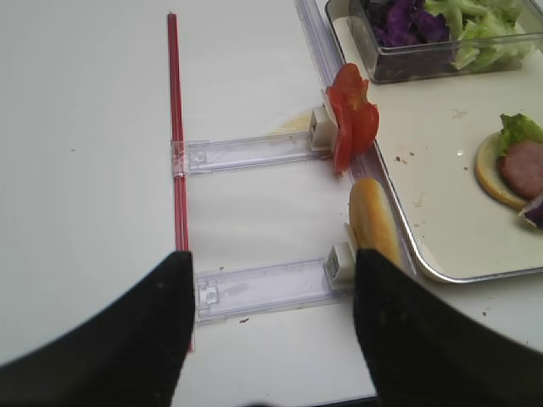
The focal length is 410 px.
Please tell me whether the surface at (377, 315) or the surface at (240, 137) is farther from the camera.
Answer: the surface at (240, 137)
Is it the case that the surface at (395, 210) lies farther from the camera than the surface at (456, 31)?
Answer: nope
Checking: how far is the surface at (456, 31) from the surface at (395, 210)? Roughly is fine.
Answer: 214 millimetres
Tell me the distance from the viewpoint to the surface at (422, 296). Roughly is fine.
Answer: 90 millimetres
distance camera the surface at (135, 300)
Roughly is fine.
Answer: 86 millimetres
